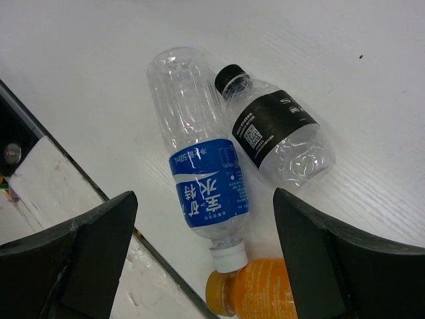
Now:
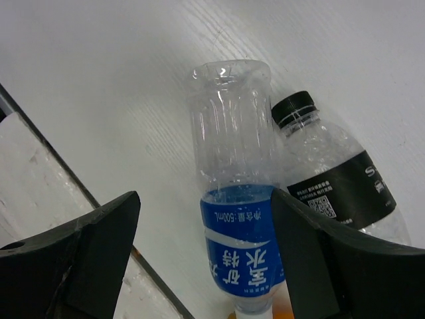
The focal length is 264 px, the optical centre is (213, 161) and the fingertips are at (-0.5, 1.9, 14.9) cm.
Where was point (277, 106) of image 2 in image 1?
[217, 79]
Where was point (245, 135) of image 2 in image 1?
[192, 100]
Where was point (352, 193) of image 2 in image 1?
[269, 116]
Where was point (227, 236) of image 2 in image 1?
[184, 174]
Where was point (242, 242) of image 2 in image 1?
[196, 175]
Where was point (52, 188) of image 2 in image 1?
[70, 188]
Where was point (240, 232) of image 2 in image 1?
[192, 167]
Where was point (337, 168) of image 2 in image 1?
[255, 101]
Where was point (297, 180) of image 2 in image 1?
[234, 123]
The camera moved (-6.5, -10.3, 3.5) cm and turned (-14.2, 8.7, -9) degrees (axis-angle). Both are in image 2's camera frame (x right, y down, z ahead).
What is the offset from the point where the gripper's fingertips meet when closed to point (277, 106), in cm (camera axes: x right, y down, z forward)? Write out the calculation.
In image 1: (217, 79)
Lens distortion: small
Corrected for the turn = (217, 79) rotated by (14.2, -8.7, 9) degrees = (195, -3)
Disparity in y = -3 - 106 = -109 px
Pixels from centre = -3 - 161 = -164 px
Depth = (focal length * move down - pixels from centre * move ahead) / disparity = (264 * (-10.3) - (-164) * 3.5) / (-109) = (-2719.2 - (-574)) / (-109) = -2145.2 / (-109) = 19.7 cm
Right of the camera = (x - centre x) * depth / focal length = (277 - 213) * 19.7 / 264 = 4.8 cm
Down from the camera = (y - centre y) * depth / focal length = (106 - 161) * 19.7 / 264 = -4.1 cm
Offset = (right, down, depth) - fingertips = (4.8, -4.1, 19.7) - (-0.5, 1.9, 14.9) = (5.3, -6.0, 4.8) cm
Would closing now pinch that exact spot? no
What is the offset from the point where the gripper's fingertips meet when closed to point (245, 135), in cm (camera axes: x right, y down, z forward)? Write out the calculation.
In image 1: (192, 100)
Lens distortion: small
Corrected for the turn = (192, 100) rotated by (14.2, -8.7, 9) degrees = (163, 17)
Disparity in y = 17 - 135 = -118 px
Pixels from centre = 17 - 161 = -144 px
Depth = (focal length * move down - pixels from centre * move ahead) / disparity = (264 * (-10.3) - (-144) * 3.5) / (-118) = (-2719.2 - (-504)) / (-118) = -2215.2 / (-118) = 18.8 cm
Right of the camera = (x - centre x) * depth / focal length = (245 - 213) * 18.8 / 264 = 2.3 cm
Down from the camera = (y - centre y) * depth / focal length = (135 - 161) * 18.8 / 264 = -1.9 cm
Offset = (right, down, depth) - fingertips = (2.3, -1.9, 18.8) - (-0.5, 1.9, 14.9) = (2.8, -3.8, 3.9) cm
Would closing now pinch that exact spot? no
